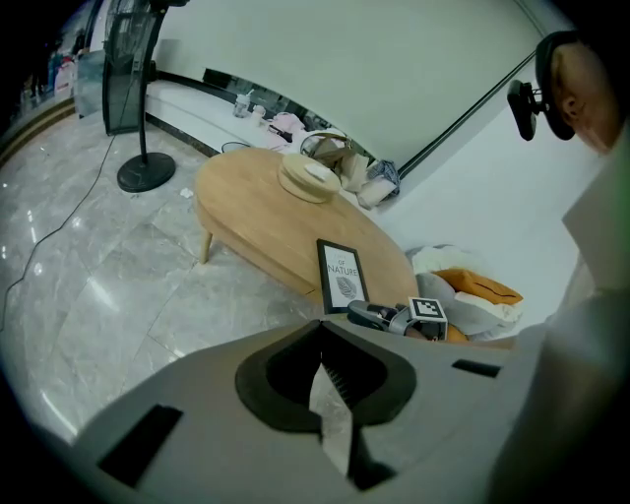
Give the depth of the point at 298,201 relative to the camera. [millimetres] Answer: Somewhere near 472 millimetres.
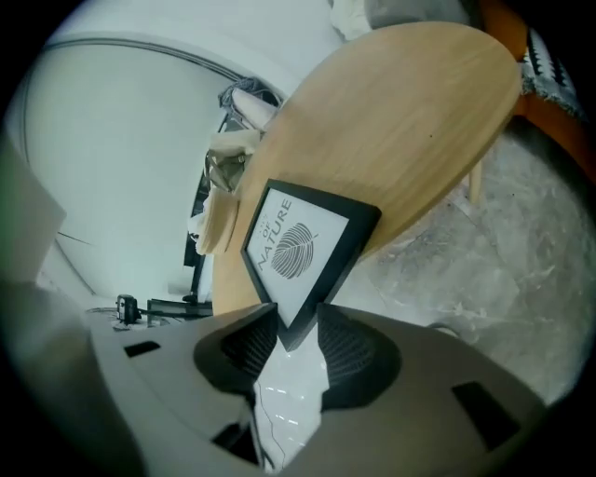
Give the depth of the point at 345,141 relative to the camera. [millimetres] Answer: Somewhere near 133 millimetres.
